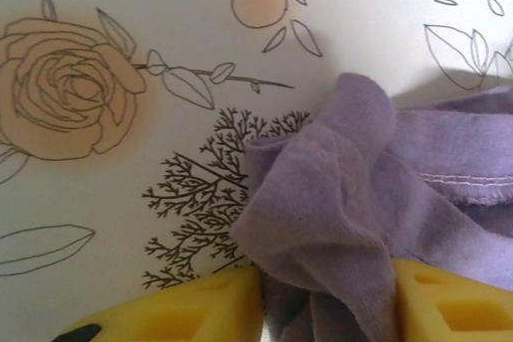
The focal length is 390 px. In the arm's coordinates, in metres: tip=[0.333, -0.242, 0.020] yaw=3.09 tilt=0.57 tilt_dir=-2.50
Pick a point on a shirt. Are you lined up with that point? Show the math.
Shirt: pixel (331, 194)
Going straight down, the gripper lands at: (321, 276)
Error right in the picture ≈ -0.005 m (measured parallel to the ground, though from here the point appears right of the landing spot)
Error up in the picture ≈ 0.024 m
Picture right, in the arm's axes = (cos(yaw), sin(yaw)) = (cos(3.09), sin(3.09)) = (-0.999, 0.052)
Picture up, in the arm's axes = (-sin(yaw), cos(yaw)) = (-0.052, -0.999)
Move = error right × picture right + error up × picture up = -0.005 × (-0.999, 0.052) + 0.024 × (-0.052, -0.999) = (0.004, -0.024) m
Target = tip + move = (0.333, -0.242) + (0.004, -0.024) = (0.337, -0.266) m
Distance to move = √(0.004² + (-0.024)²) = 0.024 m
Lined up (within 0.02 m)? 0.024 ≥ 0.02, so no
